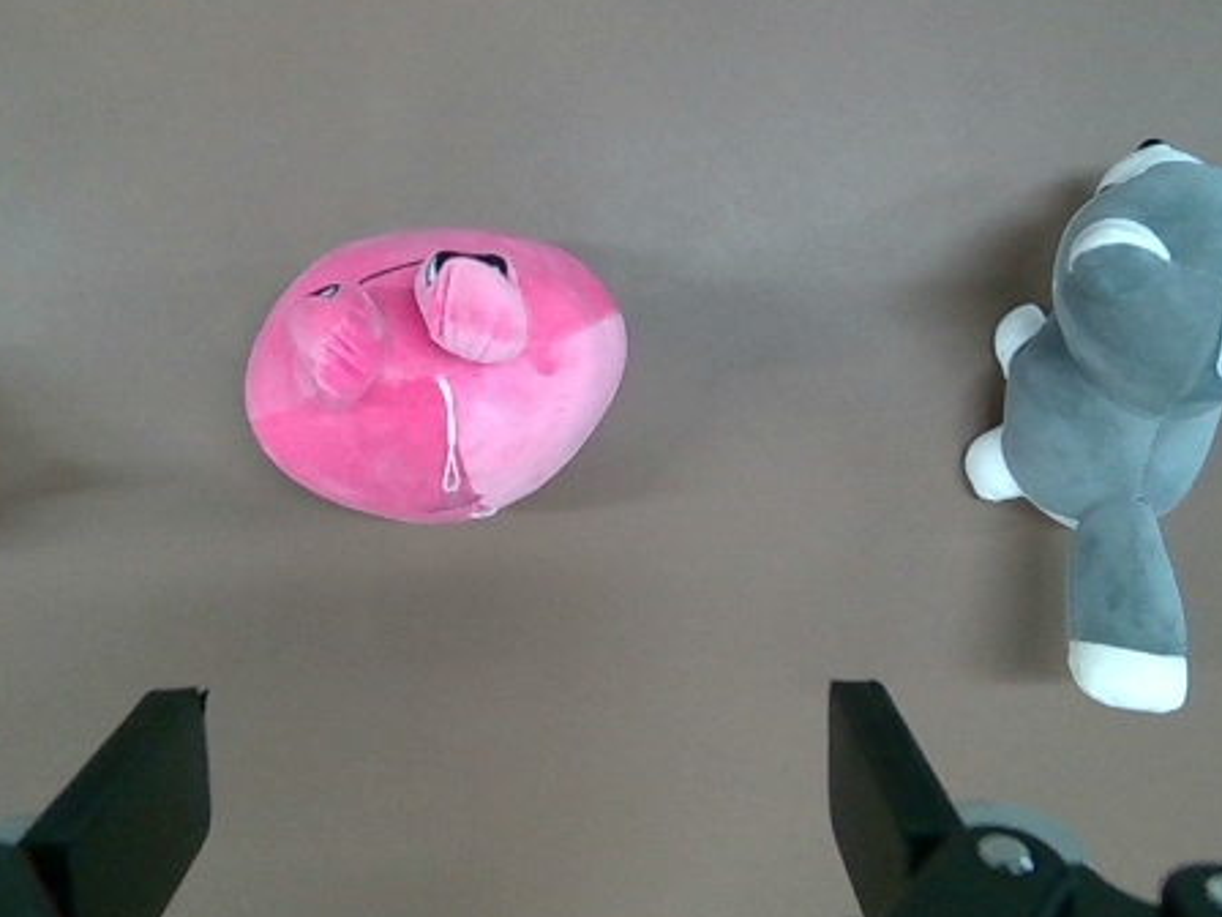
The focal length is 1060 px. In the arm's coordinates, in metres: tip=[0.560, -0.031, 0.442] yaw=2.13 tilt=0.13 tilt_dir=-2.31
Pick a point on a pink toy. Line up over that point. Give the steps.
Pink toy: at (440, 377)
Where the gripper would land: (587, 442)
Error right in the image ~ -0.062 m
Error up in the image ~ 0.037 m
Image right, in the arm's axes = (cos(yaw), sin(yaw)) = (cos(2.13), sin(2.13)) = (-0.531, 0.848)
Image up, in the arm's axes = (-sin(yaw), cos(yaw)) = (-0.848, -0.531)
Move = error right * image right + error up * image up = -0.062 * (-0.531, 0.848) + 0.037 * (-0.848, -0.531) = (0.002, -0.072) m
New position = tip + move = (0.560, -0.031) + (0.002, -0.072) = (0.562, -0.103) m
Distance to move = sqrt(0.002**2 + (-0.072)**2) = 0.072 m
Lined up before the move (within 0.02 m)? 0.072 >= 0.02, so no
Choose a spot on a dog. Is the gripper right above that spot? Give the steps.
Dog: at (1155, 372)
Where the gripper would land: (587, 442)
Error right in the image ~ 0.262 m
Error up in the image ~ 0.033 m
Image right, in the arm's axes = (cos(yaw), sin(yaw)) = (cos(2.13), sin(2.13)) = (-0.531, 0.848)
Image up, in the arm's axes = (-sin(yaw), cos(yaw)) = (-0.848, -0.531)
Move = error right * image right + error up * image up = 0.262 * (-0.531, 0.848) + 0.033 * (-0.848, -0.531) = (-0.167, 0.205) m
New position = tip + move = (0.560, -0.031) + (-0.167, 0.205) = (0.393, 0.174) m
Distance to move = sqrt((-0.167)**2 + 0.205**2) = 0.264 m
Lined up (within 0.02 m)? 0.264 >= 0.02, so no
